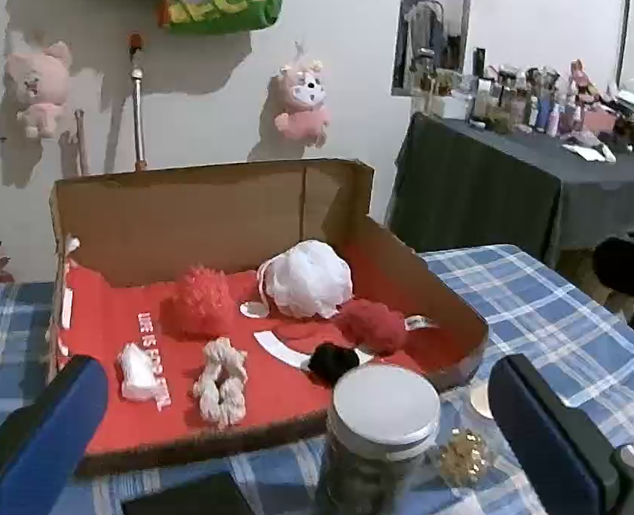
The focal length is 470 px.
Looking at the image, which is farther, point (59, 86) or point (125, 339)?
point (59, 86)

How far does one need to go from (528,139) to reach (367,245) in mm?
1067

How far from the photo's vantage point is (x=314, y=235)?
1.891 ft

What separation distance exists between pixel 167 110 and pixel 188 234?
2.844 ft

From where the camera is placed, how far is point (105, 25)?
1.042m

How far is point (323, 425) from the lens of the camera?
0.341 metres

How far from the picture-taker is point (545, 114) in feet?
4.877

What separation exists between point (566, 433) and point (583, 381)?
425 millimetres

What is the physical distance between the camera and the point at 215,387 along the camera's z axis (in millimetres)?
363

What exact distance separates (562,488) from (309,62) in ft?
4.547

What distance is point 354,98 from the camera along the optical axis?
141.6cm

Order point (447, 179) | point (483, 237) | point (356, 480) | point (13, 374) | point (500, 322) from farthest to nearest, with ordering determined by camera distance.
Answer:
point (447, 179) > point (483, 237) > point (500, 322) > point (13, 374) > point (356, 480)

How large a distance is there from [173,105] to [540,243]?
1058 millimetres

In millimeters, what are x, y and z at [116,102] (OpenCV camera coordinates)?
(-562, -429, 1159)

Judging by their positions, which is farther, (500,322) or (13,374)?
(500,322)

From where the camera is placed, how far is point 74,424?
0.282ft

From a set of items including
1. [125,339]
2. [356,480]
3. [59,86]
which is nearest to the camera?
[356,480]

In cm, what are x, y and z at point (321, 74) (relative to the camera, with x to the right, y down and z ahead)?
(1.7, -55.5, 133.0)

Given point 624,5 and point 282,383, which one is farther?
point 624,5

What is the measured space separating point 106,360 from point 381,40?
1306 millimetres

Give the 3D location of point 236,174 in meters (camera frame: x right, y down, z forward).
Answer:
(-0.088, -0.091, 0.496)

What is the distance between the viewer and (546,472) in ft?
0.256

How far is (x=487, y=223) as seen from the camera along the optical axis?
1226 mm
